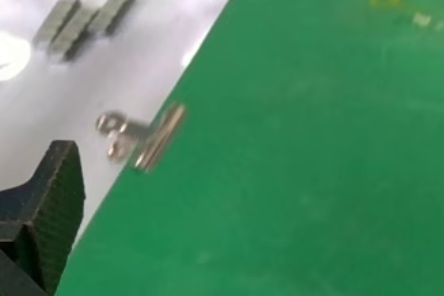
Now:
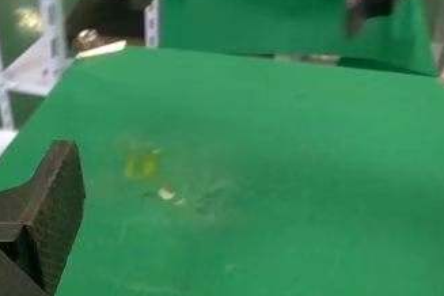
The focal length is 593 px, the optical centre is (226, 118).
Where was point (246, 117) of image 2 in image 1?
out of view
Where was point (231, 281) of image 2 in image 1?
out of view
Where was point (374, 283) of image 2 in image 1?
out of view
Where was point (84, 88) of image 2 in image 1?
out of view
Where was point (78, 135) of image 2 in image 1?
out of view
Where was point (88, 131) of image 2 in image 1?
out of view
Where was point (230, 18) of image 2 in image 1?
out of view
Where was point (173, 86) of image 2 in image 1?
out of view
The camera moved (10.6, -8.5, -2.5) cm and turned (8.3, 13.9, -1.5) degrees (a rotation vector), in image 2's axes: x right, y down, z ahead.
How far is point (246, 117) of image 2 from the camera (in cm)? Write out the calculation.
In image 1: out of view, so can't triangulate
Estimated depth ≈ 74.6 cm
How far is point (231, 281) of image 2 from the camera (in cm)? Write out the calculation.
In image 1: out of view, so can't triangulate
Estimated depth ≈ 52.3 cm
